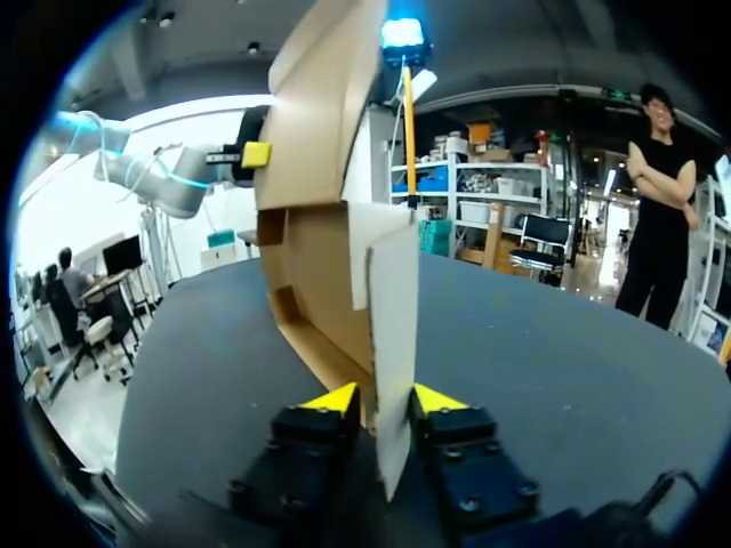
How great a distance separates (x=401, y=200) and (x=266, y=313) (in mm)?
3515

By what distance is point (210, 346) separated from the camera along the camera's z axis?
0.765 ft

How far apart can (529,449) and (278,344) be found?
0.260m

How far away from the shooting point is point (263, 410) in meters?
0.156

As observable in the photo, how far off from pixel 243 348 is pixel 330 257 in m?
0.151

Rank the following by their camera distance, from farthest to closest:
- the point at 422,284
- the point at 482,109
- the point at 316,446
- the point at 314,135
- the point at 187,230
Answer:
1. the point at 482,109
2. the point at 187,230
3. the point at 422,284
4. the point at 314,135
5. the point at 316,446

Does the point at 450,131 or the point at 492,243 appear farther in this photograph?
the point at 450,131

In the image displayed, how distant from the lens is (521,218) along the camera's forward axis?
7.311 ft

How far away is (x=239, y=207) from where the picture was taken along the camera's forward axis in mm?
2390

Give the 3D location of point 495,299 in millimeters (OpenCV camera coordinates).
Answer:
(182, 10, 358)

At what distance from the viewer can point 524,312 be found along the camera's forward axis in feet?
1.013

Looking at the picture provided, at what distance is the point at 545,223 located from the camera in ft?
4.202

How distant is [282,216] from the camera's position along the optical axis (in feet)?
0.829

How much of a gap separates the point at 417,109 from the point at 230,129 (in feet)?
9.124

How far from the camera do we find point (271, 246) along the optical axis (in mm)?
272

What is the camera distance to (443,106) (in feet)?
8.625

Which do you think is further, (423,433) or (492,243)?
(492,243)

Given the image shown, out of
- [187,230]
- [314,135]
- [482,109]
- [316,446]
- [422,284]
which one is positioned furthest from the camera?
[482,109]

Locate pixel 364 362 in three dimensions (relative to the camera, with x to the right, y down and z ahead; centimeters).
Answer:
(-1.6, 6.1, 20.6)

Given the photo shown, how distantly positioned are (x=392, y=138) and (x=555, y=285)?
309.7cm

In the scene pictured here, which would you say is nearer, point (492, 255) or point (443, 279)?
point (443, 279)

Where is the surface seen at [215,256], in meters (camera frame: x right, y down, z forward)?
(-1.902, -0.421, 2.218)

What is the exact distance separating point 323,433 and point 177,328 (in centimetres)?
35.9
